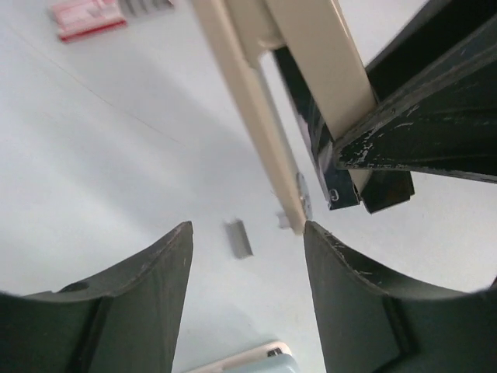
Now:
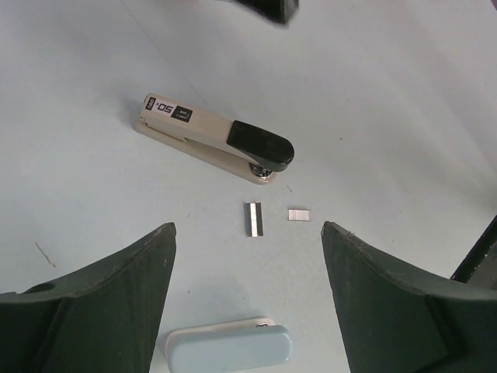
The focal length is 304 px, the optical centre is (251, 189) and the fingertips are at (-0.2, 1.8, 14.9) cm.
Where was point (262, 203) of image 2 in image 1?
[244, 220]
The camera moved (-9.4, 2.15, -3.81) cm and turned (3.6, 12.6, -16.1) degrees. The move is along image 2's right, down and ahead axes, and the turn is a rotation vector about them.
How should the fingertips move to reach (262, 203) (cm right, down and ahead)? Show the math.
In image 1: (244, 220)
Lens distortion: small
Corrected for the turn = (244, 220) rotated by (-3.6, -12.6, 16.1) degrees = (165, 228)
Shift in x = 165 - 262 = -97 px
Pixels from centre = 165 - 251 = -86 px
Depth = (focal length * move right - pixels from centre * move ahead) / shift = (304 * (-9.4) - (-86) * (-3.81)) / (-97) = (-2857.6 - 327.66) / (-97) = -3185.26 / (-97) = 32.8 cm
Right of the camera = (x - centre x) * depth / focal length = (262 - 251) * 32.8 / 304 = 1.2 cm
Down from the camera = (y - centre y) * depth / focal length = (203 - 189) * 32.8 / 304 = 1.5 cm
Offset = (right, down, depth) - fingertips = (1.2, 1.5, 32.8) - (-0.2, 1.8, 14.9) = (1.4, -0.3, 17.9) cm
Would the fingertips close on that exact spot? no
